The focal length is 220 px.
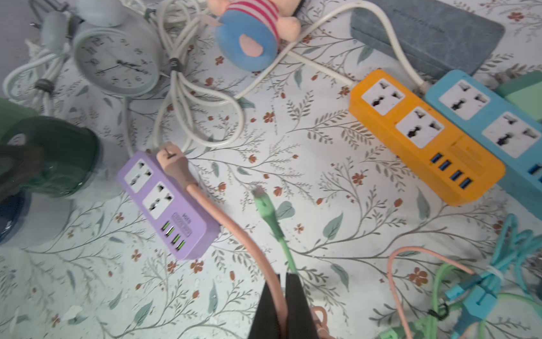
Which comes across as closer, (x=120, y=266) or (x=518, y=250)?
(x=518, y=250)

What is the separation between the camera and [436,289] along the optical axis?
19.6cm

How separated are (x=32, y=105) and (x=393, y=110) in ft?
2.196

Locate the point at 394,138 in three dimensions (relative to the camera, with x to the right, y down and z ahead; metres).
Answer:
(0.133, -0.031, 0.223)

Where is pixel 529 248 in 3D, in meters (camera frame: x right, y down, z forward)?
(0.235, 0.067, 0.183)

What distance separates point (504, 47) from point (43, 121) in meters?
0.549

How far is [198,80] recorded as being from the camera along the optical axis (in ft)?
1.191

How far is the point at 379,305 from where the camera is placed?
21.0cm

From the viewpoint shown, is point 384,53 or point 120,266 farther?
point 120,266

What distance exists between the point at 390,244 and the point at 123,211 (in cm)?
35.9

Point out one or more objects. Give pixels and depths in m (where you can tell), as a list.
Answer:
- white alarm clock (117, 62): 0.328 m
- orange power strip (424, 135): 0.212 m
- pink charging cable (230, 229)
- green cable (274, 223)
- purple power strip (167, 203): 0.275 m
- grey case (424, 30): 0.244 m

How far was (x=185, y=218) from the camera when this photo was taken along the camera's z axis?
0.262m

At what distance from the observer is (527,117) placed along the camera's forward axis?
0.190 meters

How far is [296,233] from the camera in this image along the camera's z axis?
0.251 metres

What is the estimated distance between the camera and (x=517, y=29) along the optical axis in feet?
0.799

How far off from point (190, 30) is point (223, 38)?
11.8 centimetres

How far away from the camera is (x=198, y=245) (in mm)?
254

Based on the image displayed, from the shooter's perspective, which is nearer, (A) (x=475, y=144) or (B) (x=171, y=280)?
(A) (x=475, y=144)
